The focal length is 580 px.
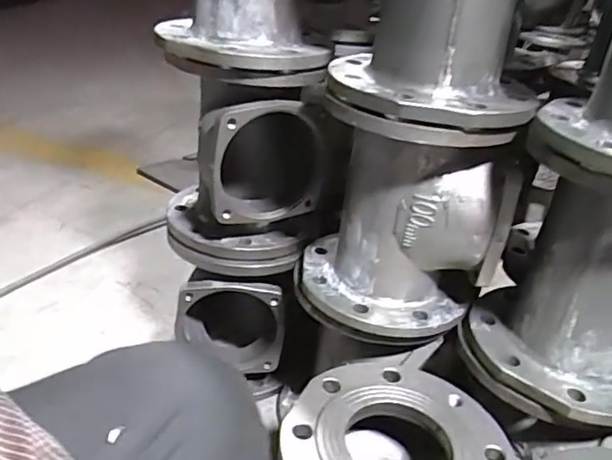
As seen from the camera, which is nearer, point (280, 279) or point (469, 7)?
point (469, 7)

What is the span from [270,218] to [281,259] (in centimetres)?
6.0

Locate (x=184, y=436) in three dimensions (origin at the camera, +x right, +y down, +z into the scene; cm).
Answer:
(-6.0, 10.1, 28.5)

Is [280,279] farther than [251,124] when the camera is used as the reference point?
Yes

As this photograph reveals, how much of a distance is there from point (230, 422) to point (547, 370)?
1.339 ft

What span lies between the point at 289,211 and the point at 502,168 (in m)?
0.27

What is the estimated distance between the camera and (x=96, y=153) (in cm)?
163.4

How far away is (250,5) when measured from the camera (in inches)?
23.66

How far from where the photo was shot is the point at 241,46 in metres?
0.62

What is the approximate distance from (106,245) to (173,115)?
0.85 m

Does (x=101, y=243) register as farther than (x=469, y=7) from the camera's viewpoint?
Yes

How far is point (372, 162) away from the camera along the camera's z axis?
0.61 m

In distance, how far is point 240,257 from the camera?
74.7 cm

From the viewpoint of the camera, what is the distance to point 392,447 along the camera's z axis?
24.55 inches

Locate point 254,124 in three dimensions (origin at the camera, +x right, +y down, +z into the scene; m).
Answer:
(-0.059, -0.122, 0.669)

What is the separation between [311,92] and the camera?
2.160 feet

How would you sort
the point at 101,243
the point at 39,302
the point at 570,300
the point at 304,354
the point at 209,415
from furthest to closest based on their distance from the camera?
the point at 101,243
the point at 39,302
the point at 304,354
the point at 570,300
the point at 209,415

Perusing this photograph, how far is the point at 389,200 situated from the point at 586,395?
27.0 cm

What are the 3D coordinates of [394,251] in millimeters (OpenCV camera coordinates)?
(97, 23, 633)

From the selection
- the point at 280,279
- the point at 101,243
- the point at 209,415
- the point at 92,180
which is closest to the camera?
the point at 209,415

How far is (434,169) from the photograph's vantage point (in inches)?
22.99

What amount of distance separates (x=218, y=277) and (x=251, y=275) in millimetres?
44

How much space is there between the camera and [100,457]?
10.79 inches
